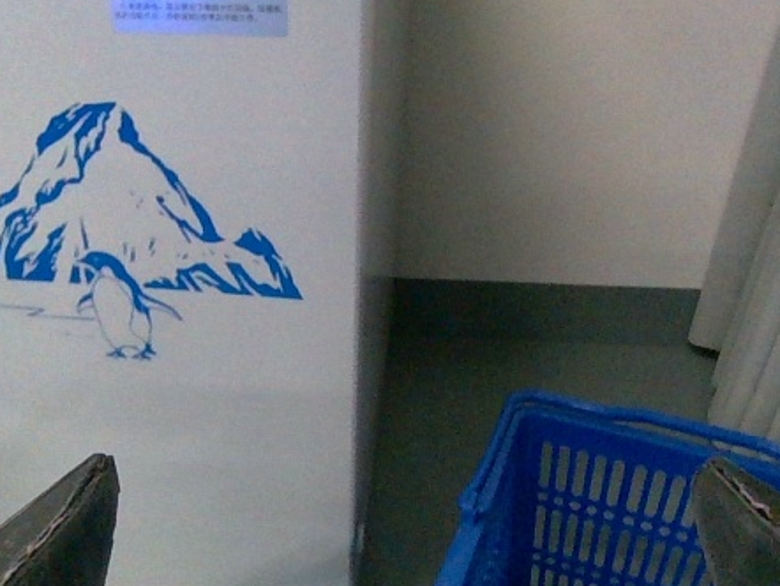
What's the spacing between the jaw tips and the chest freezer?
Answer:
38.9 cm
